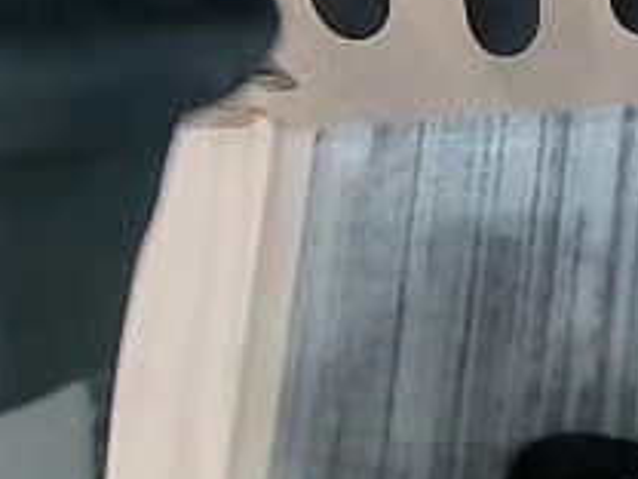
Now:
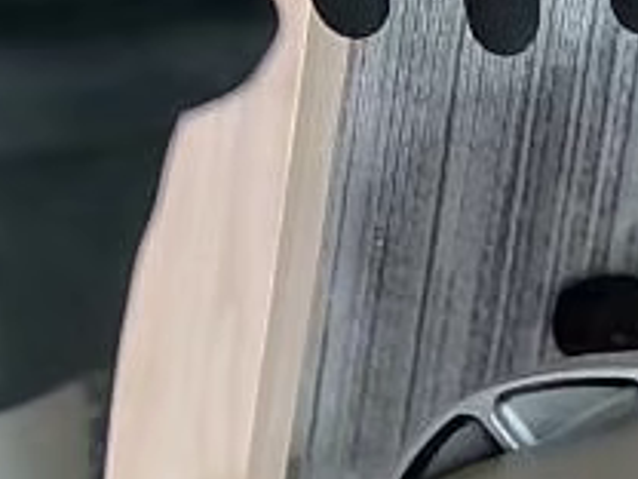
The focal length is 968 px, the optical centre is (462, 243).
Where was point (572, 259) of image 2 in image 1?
[526, 421]
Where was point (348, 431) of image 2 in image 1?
out of view
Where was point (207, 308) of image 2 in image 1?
out of view
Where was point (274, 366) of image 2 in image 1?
out of view
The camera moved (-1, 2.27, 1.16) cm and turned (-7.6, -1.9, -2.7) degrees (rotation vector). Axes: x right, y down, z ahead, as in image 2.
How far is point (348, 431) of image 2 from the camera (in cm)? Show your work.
In image 1: out of view, so can't triangulate
Depth ~ 64.2 cm
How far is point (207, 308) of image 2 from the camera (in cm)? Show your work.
In image 1: out of view, so can't triangulate
Depth ~ 57.7 cm
